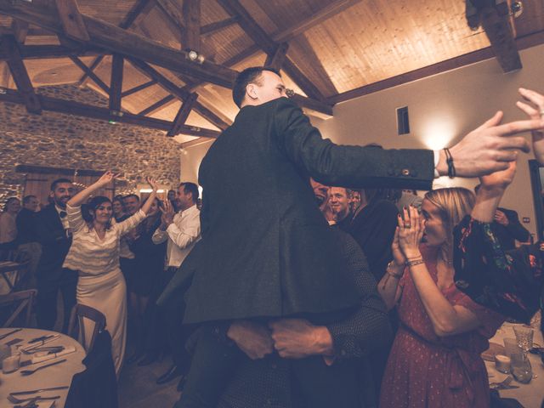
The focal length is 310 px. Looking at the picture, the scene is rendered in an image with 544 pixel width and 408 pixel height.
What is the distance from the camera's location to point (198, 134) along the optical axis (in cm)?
893

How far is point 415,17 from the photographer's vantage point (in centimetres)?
488

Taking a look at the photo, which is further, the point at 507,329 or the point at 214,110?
the point at 214,110

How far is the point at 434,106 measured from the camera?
5.72 metres

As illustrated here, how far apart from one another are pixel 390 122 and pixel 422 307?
5.73m

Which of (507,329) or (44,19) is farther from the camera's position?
(44,19)

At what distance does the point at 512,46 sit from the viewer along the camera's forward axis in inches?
165

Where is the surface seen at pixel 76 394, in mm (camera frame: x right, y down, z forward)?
(-750, 731, 1183)

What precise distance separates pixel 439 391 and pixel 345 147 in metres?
1.06

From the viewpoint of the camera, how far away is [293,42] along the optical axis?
6309 mm

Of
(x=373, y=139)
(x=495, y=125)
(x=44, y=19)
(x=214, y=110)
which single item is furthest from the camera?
(x=214, y=110)

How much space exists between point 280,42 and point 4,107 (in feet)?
24.2

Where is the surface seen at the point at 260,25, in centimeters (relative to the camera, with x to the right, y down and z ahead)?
(-23, -350, 607)

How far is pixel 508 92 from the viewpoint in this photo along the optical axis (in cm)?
484

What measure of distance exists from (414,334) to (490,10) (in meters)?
3.78

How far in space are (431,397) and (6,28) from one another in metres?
7.45

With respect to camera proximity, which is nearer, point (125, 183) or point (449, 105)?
point (449, 105)

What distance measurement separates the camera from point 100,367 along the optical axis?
1.38 meters

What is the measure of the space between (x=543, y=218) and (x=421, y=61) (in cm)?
329

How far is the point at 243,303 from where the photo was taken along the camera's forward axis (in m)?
0.72

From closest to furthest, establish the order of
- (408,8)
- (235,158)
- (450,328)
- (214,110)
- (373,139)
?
(235,158) < (450,328) < (408,8) < (373,139) < (214,110)

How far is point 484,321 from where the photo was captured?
1134 mm

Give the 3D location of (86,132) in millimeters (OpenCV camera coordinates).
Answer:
(-5597, -2165, 9305)
